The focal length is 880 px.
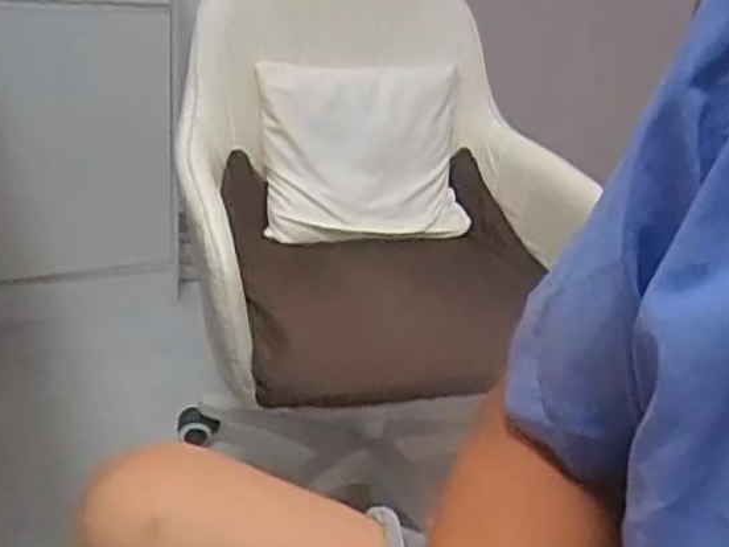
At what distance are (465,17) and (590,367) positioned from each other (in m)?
0.993

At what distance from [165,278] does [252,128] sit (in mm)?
709

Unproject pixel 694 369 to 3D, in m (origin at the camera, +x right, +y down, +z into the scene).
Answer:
(0.100, 0.029, 0.265)

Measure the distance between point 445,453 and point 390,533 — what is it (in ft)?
2.203

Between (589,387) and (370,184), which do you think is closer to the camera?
(589,387)

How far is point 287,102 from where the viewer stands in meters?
1.203

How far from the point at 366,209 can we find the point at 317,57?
21.9cm

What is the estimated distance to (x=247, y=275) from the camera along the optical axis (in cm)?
106.1

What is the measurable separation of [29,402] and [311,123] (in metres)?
0.836

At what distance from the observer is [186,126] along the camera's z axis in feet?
3.559

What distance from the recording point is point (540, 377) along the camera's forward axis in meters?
0.376

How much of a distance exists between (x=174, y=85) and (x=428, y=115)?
59.8 cm

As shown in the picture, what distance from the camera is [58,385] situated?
1.702m

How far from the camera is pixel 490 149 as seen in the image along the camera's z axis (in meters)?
1.239

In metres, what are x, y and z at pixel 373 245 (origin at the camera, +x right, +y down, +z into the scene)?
(0.011, -0.038, 1.159)

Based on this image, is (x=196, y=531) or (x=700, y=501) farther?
(x=196, y=531)

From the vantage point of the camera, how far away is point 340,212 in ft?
3.940

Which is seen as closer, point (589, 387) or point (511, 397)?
point (589, 387)

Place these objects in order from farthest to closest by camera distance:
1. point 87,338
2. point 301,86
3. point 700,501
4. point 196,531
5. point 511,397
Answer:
point 87,338, point 301,86, point 196,531, point 511,397, point 700,501

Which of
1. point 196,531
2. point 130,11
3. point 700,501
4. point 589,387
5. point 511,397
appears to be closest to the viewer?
point 700,501

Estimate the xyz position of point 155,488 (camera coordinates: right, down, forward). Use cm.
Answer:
(-13.4, 13.7, 56.4)

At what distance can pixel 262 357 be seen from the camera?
925 mm

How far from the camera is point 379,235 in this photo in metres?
1.174
